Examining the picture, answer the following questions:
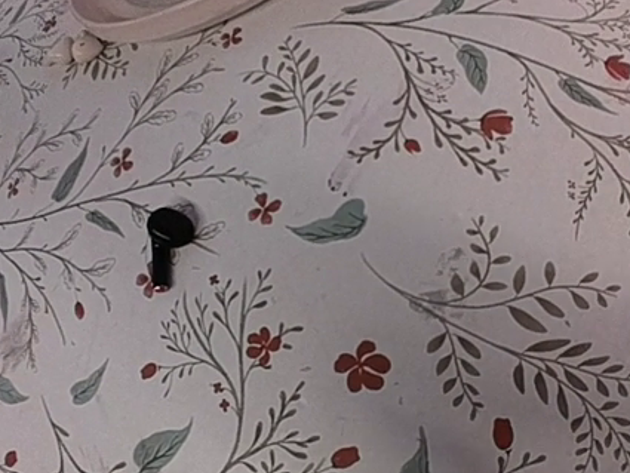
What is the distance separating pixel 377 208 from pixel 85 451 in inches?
5.99

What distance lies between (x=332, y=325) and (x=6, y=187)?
0.704 ft

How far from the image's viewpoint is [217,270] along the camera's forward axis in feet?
0.603

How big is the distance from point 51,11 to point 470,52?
29.5 centimetres

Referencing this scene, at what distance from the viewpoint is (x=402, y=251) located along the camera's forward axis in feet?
0.529

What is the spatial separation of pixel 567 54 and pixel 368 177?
0.289 ft

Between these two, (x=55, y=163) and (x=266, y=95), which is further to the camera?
(x=55, y=163)

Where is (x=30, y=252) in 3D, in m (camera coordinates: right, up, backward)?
(-0.144, -0.006, -0.229)

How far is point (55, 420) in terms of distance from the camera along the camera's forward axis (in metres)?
0.192

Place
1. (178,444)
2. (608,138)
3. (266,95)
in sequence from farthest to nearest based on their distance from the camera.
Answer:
(266,95), (178,444), (608,138)

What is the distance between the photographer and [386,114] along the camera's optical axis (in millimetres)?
180

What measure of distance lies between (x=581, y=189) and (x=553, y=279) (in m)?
0.032

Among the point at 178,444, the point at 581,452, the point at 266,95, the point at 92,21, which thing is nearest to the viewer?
the point at 581,452

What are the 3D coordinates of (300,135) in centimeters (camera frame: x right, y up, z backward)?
(-0.6, 3.8, -19.0)

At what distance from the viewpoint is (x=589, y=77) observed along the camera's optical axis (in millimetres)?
157

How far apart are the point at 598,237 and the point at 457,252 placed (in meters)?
0.046

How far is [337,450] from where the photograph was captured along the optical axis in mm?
148

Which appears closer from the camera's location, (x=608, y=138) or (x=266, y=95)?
(x=608, y=138)

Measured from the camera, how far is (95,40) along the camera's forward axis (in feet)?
0.833

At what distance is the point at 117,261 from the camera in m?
0.204

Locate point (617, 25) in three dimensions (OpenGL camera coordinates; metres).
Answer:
(0.113, 0.084, -0.159)

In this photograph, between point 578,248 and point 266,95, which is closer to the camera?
point 578,248

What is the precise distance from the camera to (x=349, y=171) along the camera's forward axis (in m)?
0.177
